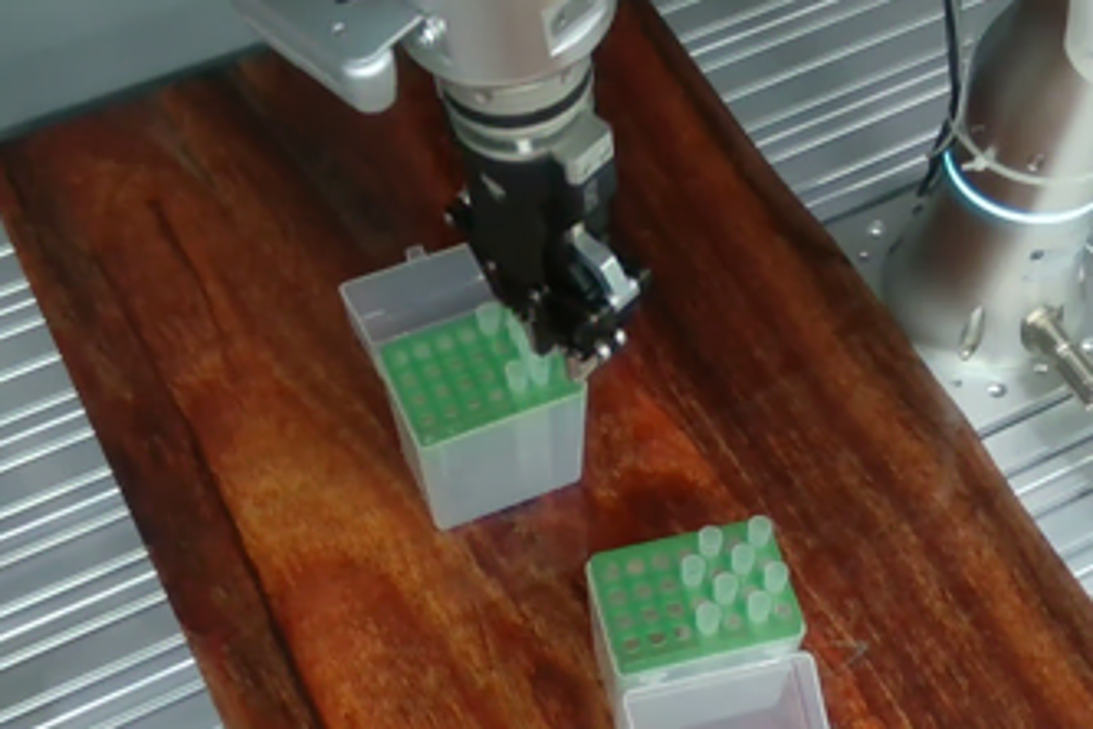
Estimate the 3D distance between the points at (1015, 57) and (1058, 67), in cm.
3.3
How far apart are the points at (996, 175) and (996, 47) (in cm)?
9.2
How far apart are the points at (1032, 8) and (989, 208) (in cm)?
16.5
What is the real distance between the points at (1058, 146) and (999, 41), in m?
0.08
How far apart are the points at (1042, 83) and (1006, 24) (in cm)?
4.6
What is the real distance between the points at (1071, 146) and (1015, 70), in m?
0.07
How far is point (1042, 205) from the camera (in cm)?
106.5
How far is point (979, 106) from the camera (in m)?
1.03
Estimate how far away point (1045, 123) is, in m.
1.00
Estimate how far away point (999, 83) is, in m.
1.00
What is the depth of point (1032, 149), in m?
1.02
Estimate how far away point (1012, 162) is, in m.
1.04
